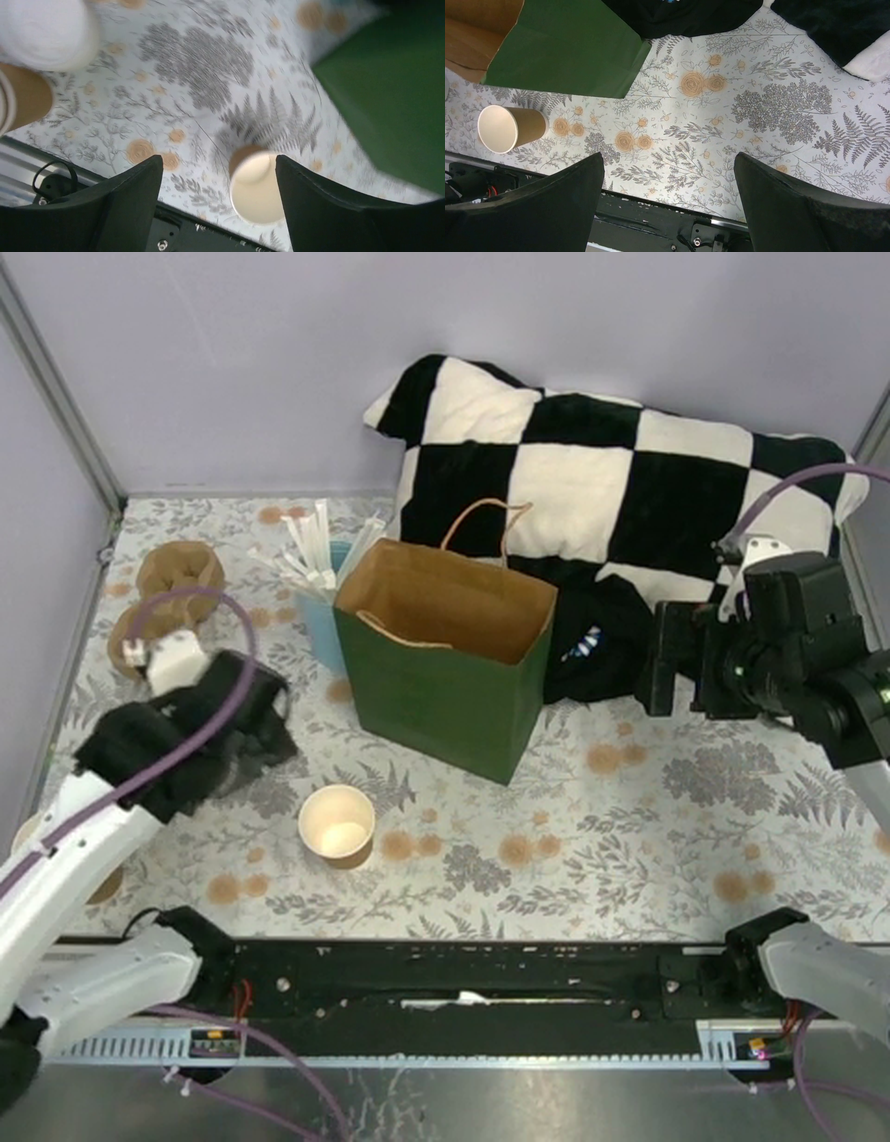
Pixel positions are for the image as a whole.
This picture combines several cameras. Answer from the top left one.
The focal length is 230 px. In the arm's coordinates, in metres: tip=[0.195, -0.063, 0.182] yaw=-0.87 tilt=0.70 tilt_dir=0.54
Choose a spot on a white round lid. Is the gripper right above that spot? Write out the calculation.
White round lid: pixel (42, 28)
Spot straight below the gripper: (205, 119)
Offset right in the image ~ -0.172 m
Offset up in the image ~ 0.106 m
Image right, in the arm's axes = (cos(yaw), sin(yaw)) = (cos(-0.87), sin(-0.87)) = (0.645, -0.764)
Image up, in the arm's axes = (-sin(yaw), cos(yaw)) = (0.764, 0.645)
Move = offset right * image right + offset up * image up = -0.172 * (0.645, -0.764) + 0.106 * (0.764, 0.645) = (-0.030, 0.200) m
New position = tip + move = (0.195, -0.063) + (-0.030, 0.200) = (0.165, 0.137) m
Length of the move = sqrt((-0.030)**2 + 0.200**2) = 0.202 m
Lined up (within 0.02 m)? 0.202 >= 0.02, so no
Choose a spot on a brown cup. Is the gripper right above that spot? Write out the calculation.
Brown cup: pixel (23, 97)
Spot straight below the gripper: (205, 119)
Offset right in the image ~ -0.187 m
Offset up in the image ~ 0.036 m
Image right, in the arm's axes = (cos(yaw), sin(yaw)) = (cos(-0.87), sin(-0.87)) = (0.645, -0.764)
Image up, in the arm's axes = (-sin(yaw), cos(yaw)) = (0.764, 0.645)
Move = offset right * image right + offset up * image up = -0.187 * (0.645, -0.764) + 0.036 * (0.764, 0.645) = (-0.093, 0.166) m
New position = tip + move = (0.195, -0.063) + (-0.093, 0.166) = (0.102, 0.103) m
Length of the move = sqrt((-0.093)**2 + 0.166**2) = 0.190 m
Lined up (within 0.02 m)? 0.190 >= 0.02, so no
